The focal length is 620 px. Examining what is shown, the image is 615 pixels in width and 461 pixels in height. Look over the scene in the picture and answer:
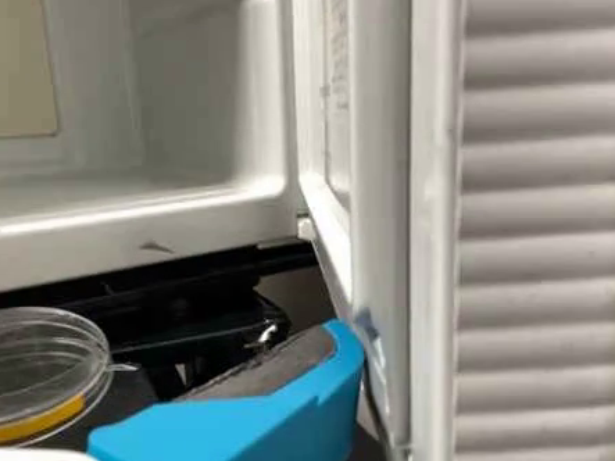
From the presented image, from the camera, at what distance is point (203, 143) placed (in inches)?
20.89

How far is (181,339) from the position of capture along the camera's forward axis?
371 millimetres

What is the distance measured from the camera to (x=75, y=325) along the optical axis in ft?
1.024

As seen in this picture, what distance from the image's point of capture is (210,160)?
20.51 inches

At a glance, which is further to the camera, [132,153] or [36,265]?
[132,153]

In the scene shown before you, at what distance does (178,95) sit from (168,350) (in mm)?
279

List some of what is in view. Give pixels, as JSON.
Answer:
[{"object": "dish", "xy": [0, 379]}]

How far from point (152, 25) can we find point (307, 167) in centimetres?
28.6

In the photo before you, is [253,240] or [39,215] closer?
[39,215]

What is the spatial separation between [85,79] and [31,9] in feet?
0.253

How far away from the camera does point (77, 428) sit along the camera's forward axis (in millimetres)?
264

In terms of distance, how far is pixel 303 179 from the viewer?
15.35 inches

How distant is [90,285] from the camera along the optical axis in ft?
1.211

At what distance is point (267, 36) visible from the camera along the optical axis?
42.0 cm

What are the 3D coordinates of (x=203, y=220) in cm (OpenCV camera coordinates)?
(-6.8, -0.7, 40.2)

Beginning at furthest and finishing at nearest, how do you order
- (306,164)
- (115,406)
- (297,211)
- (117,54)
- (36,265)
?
(117,54) > (297,211) > (306,164) > (36,265) > (115,406)

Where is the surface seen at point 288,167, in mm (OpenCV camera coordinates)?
(-14, -44, 434)

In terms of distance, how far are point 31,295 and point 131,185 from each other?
0.229m
